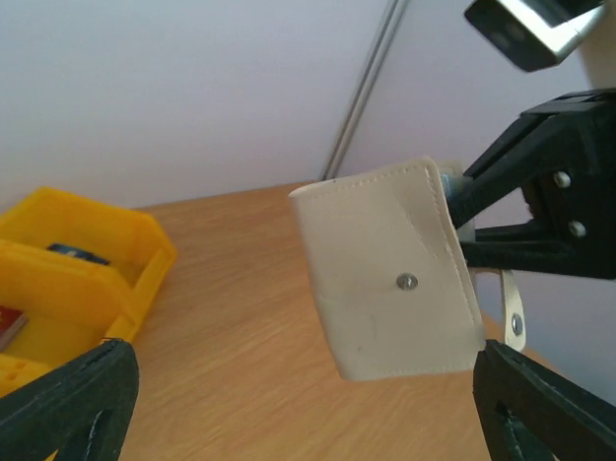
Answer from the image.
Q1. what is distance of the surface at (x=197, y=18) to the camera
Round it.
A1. That's 0.51m.

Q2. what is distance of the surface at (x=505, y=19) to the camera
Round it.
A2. That's 0.16m.

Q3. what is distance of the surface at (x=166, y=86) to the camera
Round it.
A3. That's 0.54m.

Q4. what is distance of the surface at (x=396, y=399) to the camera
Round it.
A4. That's 0.49m.

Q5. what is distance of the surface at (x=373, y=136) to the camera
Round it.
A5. That's 0.85m.

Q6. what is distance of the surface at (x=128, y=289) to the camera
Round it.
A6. That's 0.41m.

